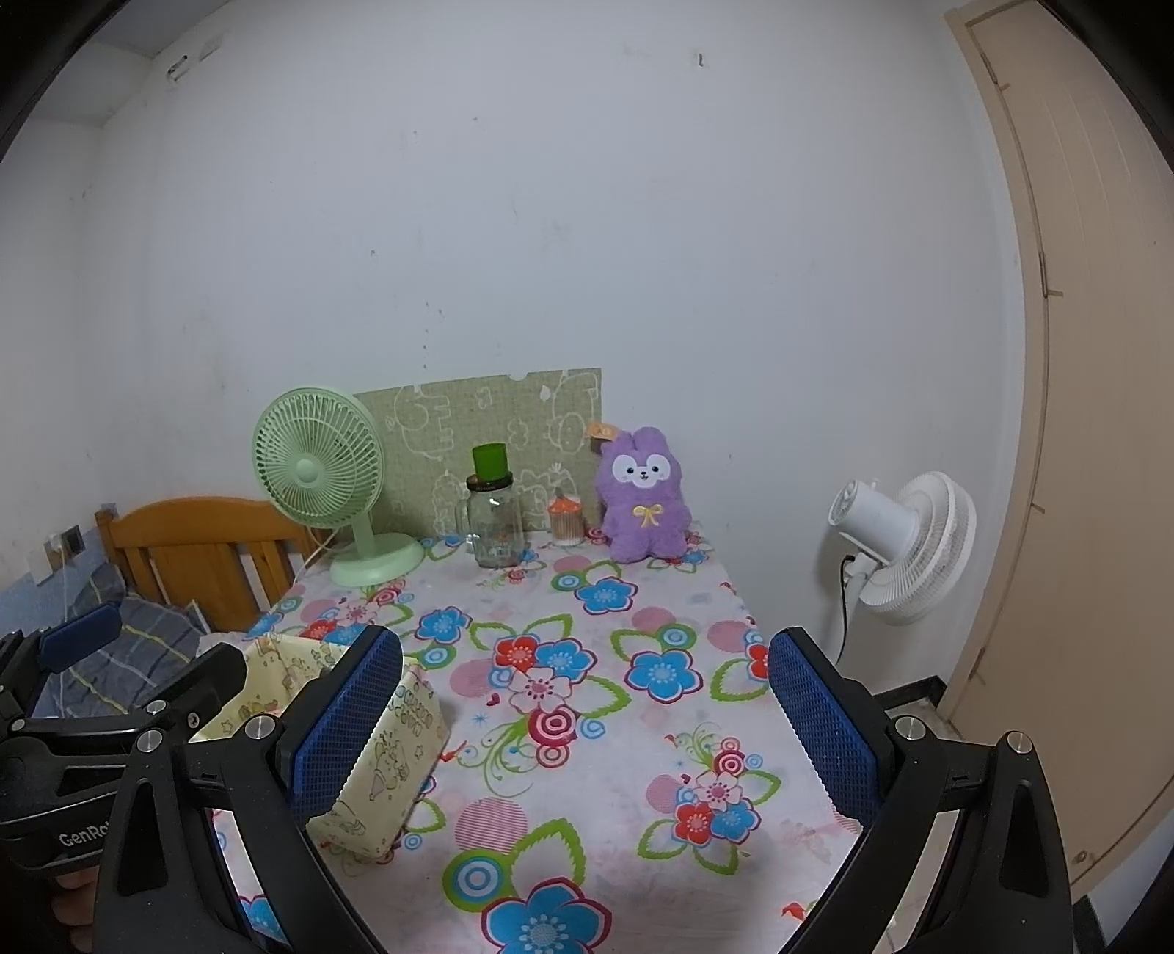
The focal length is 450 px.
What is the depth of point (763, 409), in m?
0.761
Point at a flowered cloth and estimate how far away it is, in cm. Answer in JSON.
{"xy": [625, 789], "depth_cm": 31.5}
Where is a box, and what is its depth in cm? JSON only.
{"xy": [376, 800], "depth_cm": 24.6}
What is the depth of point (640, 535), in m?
0.675
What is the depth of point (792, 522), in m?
0.835
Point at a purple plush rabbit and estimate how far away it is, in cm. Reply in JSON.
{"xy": [637, 481], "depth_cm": 69.2}
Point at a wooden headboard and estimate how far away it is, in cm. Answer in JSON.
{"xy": [202, 571], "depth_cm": 82.6}
